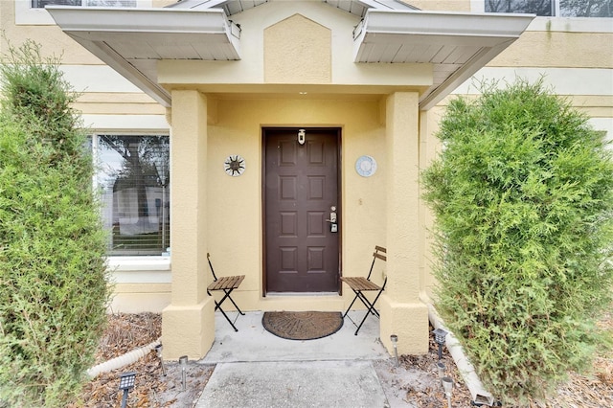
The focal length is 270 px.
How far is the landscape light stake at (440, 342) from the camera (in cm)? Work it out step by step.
Edge pixels: (435, 328), (441, 359)
Actual size ~ 28.5 cm
Size in pixels = sqrt((441 - 435)**2 + (359 - 328)**2) = 32 px
Depth = focal length * actual size / size in pixels = 270 * 28.5 / 32 = 240.5 cm
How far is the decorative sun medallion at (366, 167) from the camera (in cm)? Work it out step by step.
Edge pixels: (365, 155), (365, 177)
Actual size ~ 30.5 cm
Size in pixels = 177 - 155 = 22 px
Depth = focal length * actual size / size in pixels = 270 * 30.5 / 22 = 374.3 cm
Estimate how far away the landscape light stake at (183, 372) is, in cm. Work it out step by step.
Edge pixels: (183, 355), (183, 390)
Actual size ~ 28.9 cm
Size in pixels = 390 - 355 = 35 px
Depth = focal length * actual size / size in pixels = 270 * 28.9 / 35 = 222.9 cm
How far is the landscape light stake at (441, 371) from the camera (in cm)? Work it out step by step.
Edge pixels: (439, 360), (441, 381)
Actual size ~ 17.1 cm
Size in pixels = sqrt((441 - 439)**2 + (381 - 360)**2) = 21 px
Depth = focal length * actual size / size in pixels = 270 * 17.1 / 21 = 219.9 cm
